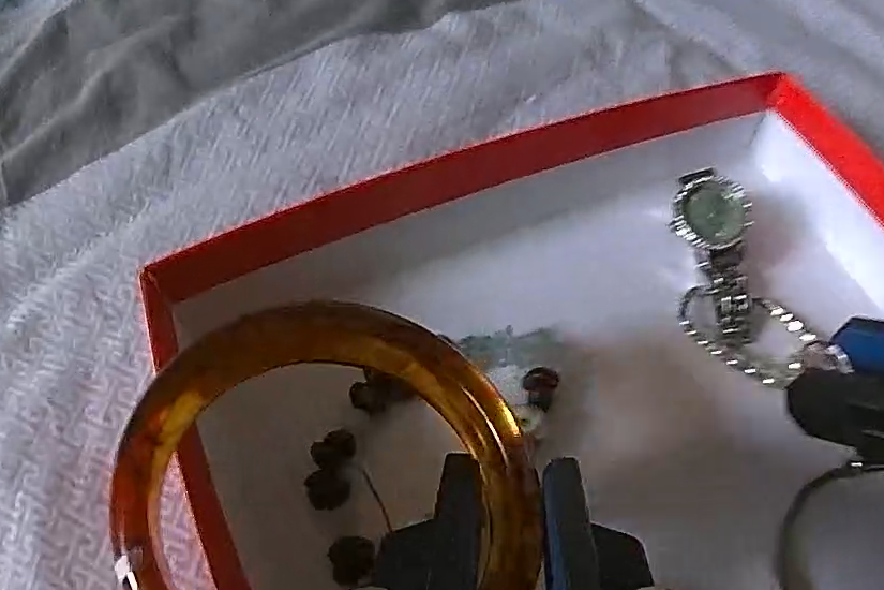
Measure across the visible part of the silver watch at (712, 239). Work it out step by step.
True size ≈ 4.2 cm
Edges: (710, 168), (714, 310)
Apparent size = √((714 - 710)² + (310 - 168)²) = 142 px
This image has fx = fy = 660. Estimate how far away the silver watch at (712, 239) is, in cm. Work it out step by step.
Depth = focal length × true size / apparent size = 660 × 4.2 / 142 = 19.5 cm
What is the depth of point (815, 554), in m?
0.147
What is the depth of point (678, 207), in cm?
18.5
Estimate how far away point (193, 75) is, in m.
0.233
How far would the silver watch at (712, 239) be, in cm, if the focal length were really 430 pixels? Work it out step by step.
Depth = focal length × true size / apparent size = 430 × 4.2 / 142 = 12.7 cm
